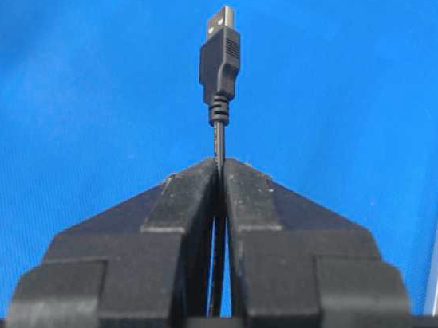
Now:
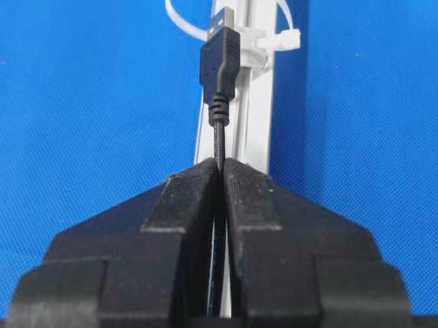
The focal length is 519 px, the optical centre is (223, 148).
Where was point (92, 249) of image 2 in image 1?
on the gripper
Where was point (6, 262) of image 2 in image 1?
out of view
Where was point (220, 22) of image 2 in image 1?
moved
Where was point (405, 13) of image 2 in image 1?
out of view
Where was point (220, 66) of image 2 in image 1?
moved
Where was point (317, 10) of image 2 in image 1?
out of view
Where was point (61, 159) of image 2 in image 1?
out of view
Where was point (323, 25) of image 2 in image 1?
out of view
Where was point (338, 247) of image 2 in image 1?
on the gripper
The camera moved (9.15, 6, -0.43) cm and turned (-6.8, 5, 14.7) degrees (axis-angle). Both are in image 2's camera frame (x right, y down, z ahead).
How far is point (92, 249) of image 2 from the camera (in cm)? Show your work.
In image 1: it moves with the camera, so can't triangulate
Estimated depth ≈ 8.7 cm
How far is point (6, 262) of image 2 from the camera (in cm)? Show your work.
In image 1: out of view, so can't triangulate
Estimated depth ≈ 20.7 cm
